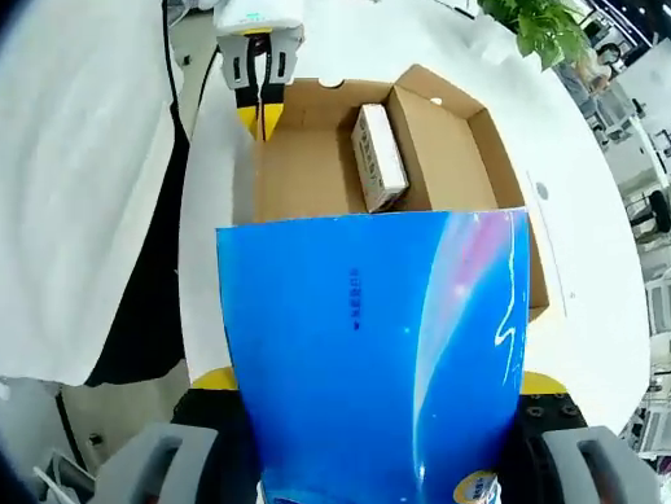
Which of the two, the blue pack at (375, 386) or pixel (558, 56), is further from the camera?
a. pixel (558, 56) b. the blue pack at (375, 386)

a

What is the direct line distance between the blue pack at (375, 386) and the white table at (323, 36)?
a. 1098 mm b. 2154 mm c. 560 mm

c

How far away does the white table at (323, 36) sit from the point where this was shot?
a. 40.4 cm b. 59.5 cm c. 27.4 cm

a

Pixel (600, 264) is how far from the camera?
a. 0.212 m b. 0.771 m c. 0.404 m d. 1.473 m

c

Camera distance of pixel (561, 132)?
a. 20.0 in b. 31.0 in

a

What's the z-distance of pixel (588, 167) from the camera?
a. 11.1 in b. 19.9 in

b

